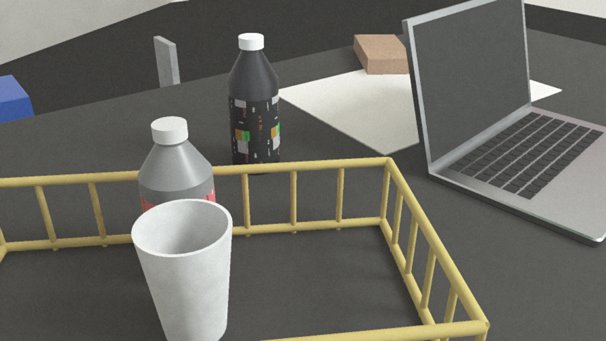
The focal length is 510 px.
farther of the laptop at column 500, row 122 and the cup at column 190, row 276 ... The laptop.
the bottle at column 253, row 105 depth estimate ... 630 mm.
depth margin the spot at column 132, row 326 over the spot at column 485, row 333 ... 108 mm.
